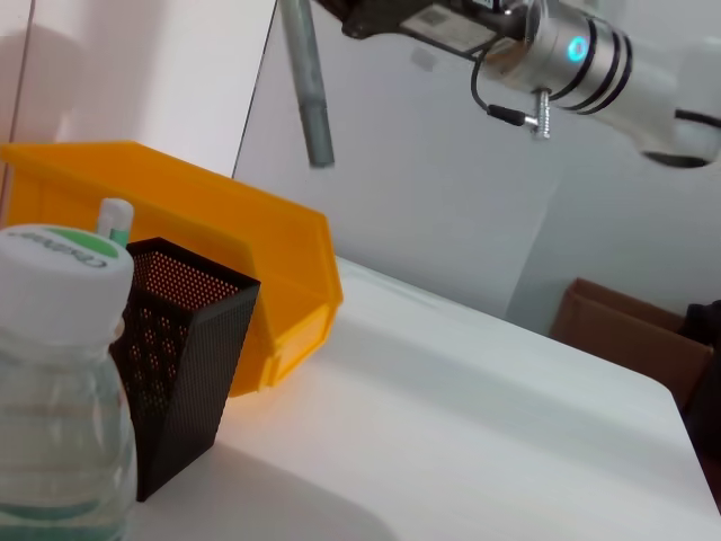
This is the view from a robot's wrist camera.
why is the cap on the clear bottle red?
It isn't red, the bottle's cap is white with a green patch on top.
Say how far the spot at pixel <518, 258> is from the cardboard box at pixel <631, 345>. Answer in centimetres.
185.1 cm
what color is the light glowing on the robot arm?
light blue
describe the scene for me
A white table with a clear capped bottle, a black mesh holder and a yellow-orange plastic bin on the left, part of a robot arm and a grey rod above, and a brown box in the background on the right.
